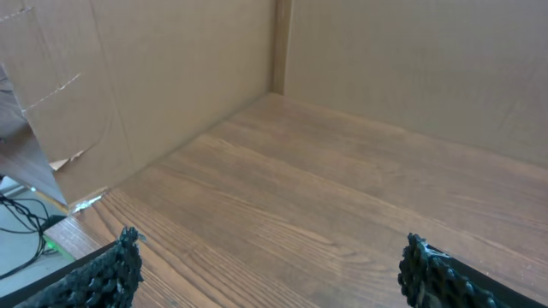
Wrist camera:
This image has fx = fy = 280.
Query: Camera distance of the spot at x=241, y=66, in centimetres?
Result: Roughly 86.6 centimetres
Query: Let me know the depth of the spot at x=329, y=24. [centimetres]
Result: Roughly 85.6 centimetres
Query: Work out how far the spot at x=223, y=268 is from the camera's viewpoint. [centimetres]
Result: Roughly 45.7 centimetres
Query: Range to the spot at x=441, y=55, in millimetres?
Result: Roughly 744 millimetres
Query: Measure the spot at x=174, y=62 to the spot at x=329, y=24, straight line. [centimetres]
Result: Roughly 49.2 centimetres
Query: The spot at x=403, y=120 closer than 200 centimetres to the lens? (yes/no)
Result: Yes
